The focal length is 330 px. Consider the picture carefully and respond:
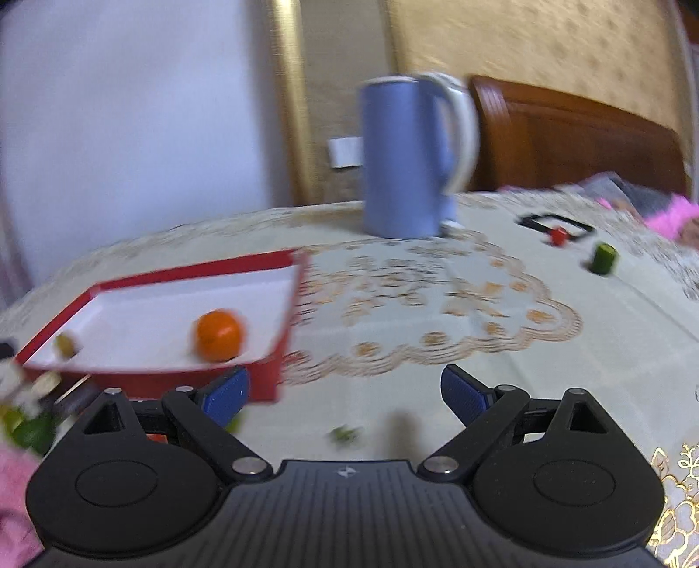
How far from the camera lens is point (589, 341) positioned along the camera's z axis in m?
0.204

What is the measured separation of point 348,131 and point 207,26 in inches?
24.68

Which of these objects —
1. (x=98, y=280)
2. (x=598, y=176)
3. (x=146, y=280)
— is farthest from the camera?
(x=598, y=176)

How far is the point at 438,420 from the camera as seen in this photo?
17.3 cm

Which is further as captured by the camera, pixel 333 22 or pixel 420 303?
pixel 333 22

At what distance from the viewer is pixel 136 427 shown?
6.5 cm

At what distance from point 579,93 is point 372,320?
1530mm

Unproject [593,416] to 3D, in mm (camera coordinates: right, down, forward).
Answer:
(67, 34, 65)

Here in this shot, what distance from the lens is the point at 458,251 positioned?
0.388m

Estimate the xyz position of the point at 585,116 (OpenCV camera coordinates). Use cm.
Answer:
(101.2, -74.1, 95.0)

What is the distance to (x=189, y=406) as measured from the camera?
3.08 inches

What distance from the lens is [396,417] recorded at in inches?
7.11

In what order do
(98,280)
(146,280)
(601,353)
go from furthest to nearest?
1. (98,280)
2. (146,280)
3. (601,353)

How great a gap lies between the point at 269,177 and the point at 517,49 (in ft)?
3.538

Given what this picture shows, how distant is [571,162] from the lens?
98.4cm

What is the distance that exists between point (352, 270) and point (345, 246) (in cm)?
8.4

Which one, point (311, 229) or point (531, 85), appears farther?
point (531, 85)

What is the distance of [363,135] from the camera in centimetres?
43.9

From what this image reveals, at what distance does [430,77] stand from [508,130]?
76.9 cm

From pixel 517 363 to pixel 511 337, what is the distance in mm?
30

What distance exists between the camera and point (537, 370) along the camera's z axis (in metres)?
0.192

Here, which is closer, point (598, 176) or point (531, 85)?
point (531, 85)

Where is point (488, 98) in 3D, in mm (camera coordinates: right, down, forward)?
(475, -644, 877)
